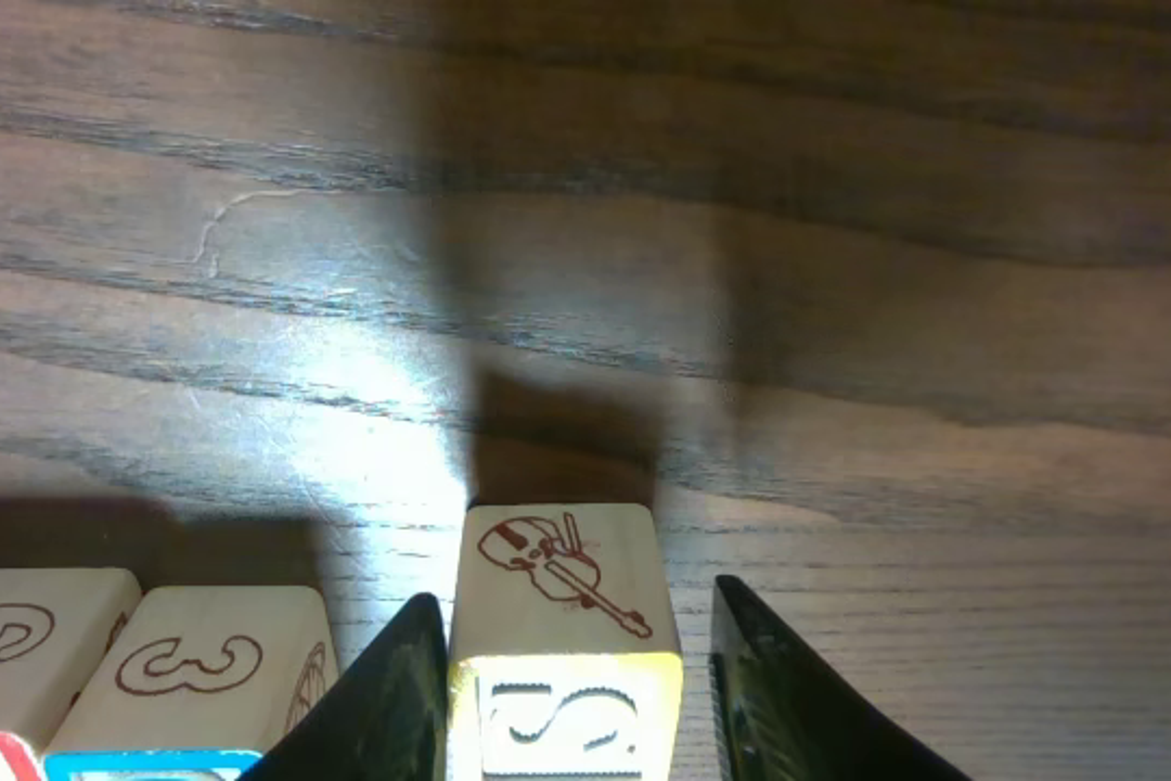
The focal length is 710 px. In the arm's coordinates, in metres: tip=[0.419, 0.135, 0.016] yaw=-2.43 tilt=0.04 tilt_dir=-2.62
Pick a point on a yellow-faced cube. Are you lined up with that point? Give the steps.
Yellow-faced cube: at (562, 628)
Spot straight below the gripper: (557, 645)
Error right in the picture: about 0.000 m
Error up in the picture: about 0.006 m
Picture right, in the arm's axes = (cos(yaw), sin(yaw)) = (cos(-2.43), sin(-2.43)) = (-0.757, -0.653)
Picture up, in the arm's axes = (-sin(yaw), cos(yaw)) = (0.653, -0.757)
Move = error right * picture right + error up * picture up = 0.000 * (-0.757, -0.653) + 0.006 * (0.653, -0.757) = (0.004, -0.005) m
Goal = tip + move = (0.419, 0.135) + (0.004, -0.005) = (0.423, 0.130) m
Distance to move = sqrt(0.004^2 + (-0.005)^2) = 0.006 m
Lined up (within 0.02 m)? 0.006 < 0.02, so yes
